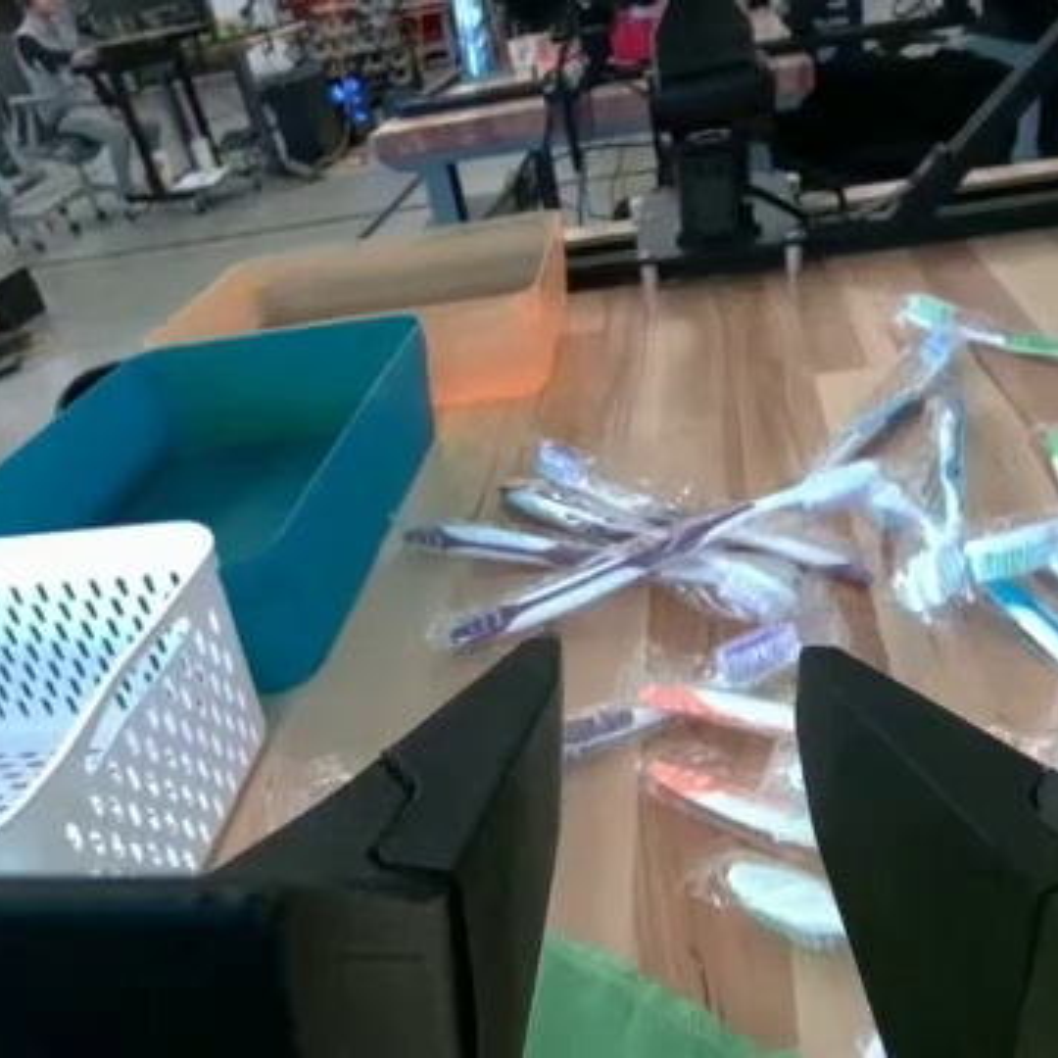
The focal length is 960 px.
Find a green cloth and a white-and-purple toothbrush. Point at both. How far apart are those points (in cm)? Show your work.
Green cloth: pixel (606, 1015), depth ≈ 24.8 cm
White-and-purple toothbrush: pixel (830, 489), depth ≈ 40.6 cm
Offset in the image plane ≈ 17.5 cm
Depth offset = 40.6 − 24.8 = 15.8 cm
Distance = √(offset in the image plane² + depth offset²) = √(17.5² + 15.8²) = 23.6 cm
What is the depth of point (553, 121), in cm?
170.3
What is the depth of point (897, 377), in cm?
51.8
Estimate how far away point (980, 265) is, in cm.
65.2
